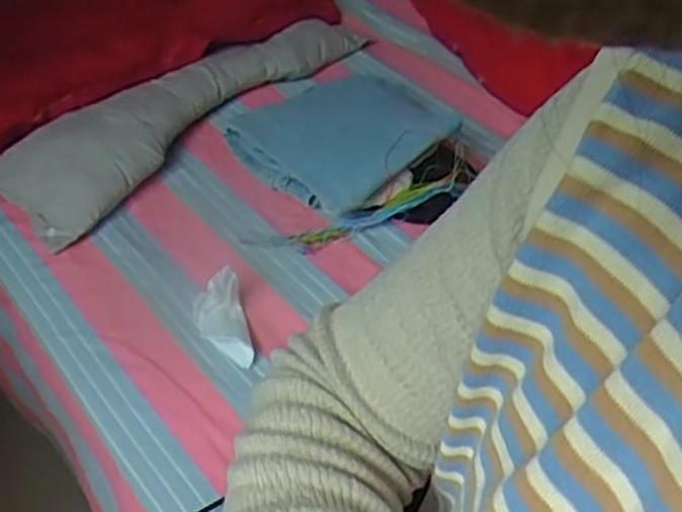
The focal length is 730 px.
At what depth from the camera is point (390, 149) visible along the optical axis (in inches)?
34.94

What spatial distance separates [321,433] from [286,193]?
603 millimetres

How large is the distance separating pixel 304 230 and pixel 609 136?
2.103 ft

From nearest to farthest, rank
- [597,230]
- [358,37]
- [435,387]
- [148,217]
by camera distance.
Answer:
[597,230], [435,387], [148,217], [358,37]

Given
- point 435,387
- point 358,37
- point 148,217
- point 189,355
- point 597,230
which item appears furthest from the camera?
point 358,37

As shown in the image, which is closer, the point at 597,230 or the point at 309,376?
the point at 597,230

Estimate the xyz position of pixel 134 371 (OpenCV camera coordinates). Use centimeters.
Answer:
(-21.2, 11.9, 74.6)

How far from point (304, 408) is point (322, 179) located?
53.7cm

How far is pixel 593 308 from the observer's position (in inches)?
10.18

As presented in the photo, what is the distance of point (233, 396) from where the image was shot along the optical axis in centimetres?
73.0

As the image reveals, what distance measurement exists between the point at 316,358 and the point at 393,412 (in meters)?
0.047

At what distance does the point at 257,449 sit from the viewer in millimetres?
341

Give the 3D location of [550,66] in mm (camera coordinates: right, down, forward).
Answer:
(348, -315, 1207)

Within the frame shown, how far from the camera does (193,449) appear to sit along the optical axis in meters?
0.696

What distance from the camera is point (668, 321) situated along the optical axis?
0.233 m

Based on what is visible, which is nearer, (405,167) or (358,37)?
(405,167)

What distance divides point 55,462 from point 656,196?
134.0 cm

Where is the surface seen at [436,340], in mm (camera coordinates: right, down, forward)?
(42, 37, 320)

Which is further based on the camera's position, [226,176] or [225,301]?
[226,176]

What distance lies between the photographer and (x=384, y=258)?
0.891 m

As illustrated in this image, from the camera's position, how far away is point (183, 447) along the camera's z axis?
69.7 cm

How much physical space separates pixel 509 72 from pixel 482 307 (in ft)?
3.077

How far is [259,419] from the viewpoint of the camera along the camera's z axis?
354 millimetres
